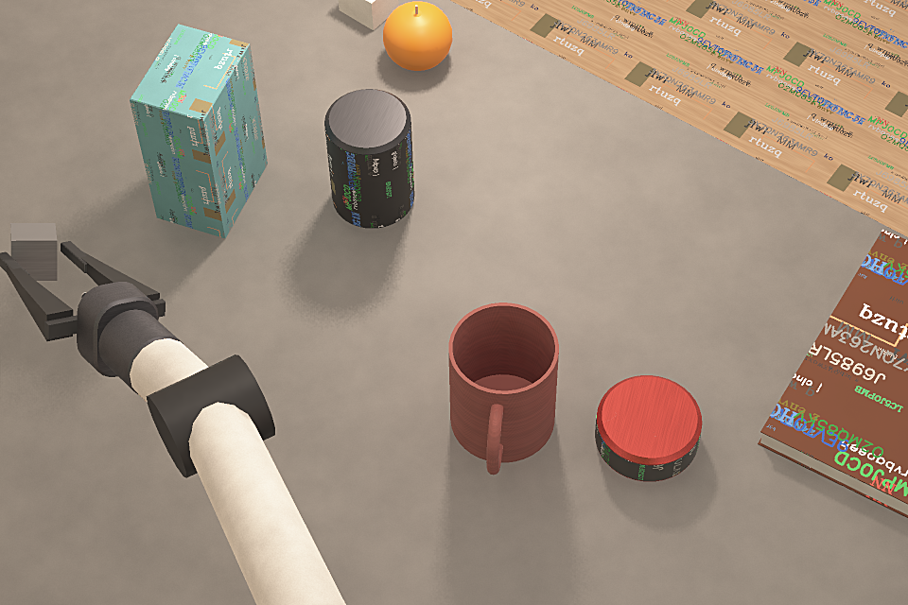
Question: Would you say the spot at pixel (133, 47) or the mug near (502, 363) is farther from the camera?
[A] the spot at pixel (133, 47)
[B] the mug near (502, 363)
Answer: A

Question: What's the distance to the can near (370, 158) from the camera position?
[A] 0.89 meters
[B] 0.29 meters
[C] 0.51 meters
[D] 1.57 meters
Answer: D

Question: Camera-to-spot at pixel (644, 397) range?
[A] 1.51 meters
[B] 0.96 meters
[C] 0.39 meters
[D] 0.61 meters
Answer: A

